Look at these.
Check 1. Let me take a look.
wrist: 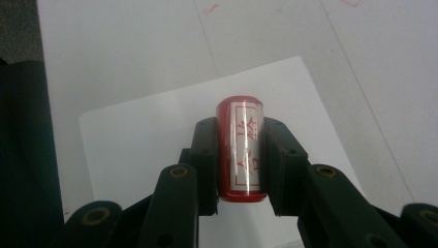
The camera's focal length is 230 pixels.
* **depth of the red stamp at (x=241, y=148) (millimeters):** 91
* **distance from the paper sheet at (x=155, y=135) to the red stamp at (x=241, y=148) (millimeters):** 63
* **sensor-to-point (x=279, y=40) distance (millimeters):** 158
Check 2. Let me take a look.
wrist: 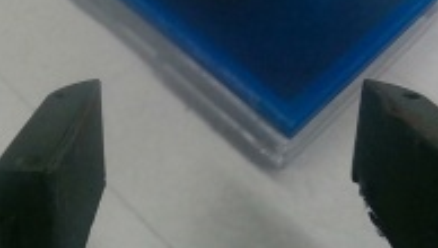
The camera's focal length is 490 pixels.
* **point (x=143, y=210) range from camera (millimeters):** 138
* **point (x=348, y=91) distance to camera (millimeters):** 152
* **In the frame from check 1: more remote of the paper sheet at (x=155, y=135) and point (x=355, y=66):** point (x=355, y=66)
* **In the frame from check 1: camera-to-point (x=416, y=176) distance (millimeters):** 139
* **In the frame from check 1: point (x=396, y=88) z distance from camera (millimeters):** 153
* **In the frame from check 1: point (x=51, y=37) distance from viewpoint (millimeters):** 149
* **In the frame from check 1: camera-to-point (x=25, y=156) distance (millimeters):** 162
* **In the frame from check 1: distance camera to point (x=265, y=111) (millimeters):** 136
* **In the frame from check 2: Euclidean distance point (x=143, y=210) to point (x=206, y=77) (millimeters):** 43
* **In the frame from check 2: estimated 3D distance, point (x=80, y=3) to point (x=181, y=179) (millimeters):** 80
